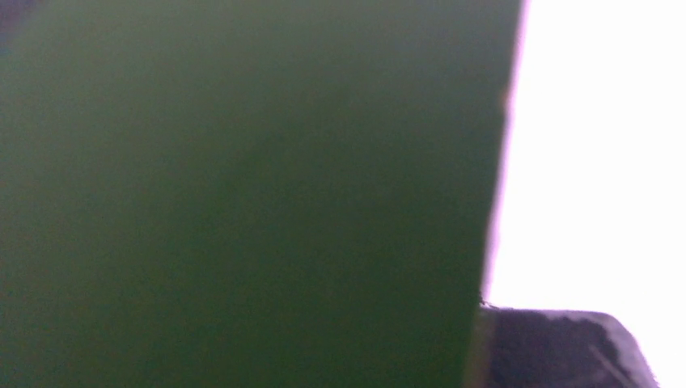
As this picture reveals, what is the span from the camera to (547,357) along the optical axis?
0.102ft

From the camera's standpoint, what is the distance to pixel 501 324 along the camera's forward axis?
0.03 meters

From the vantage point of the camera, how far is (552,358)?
31mm
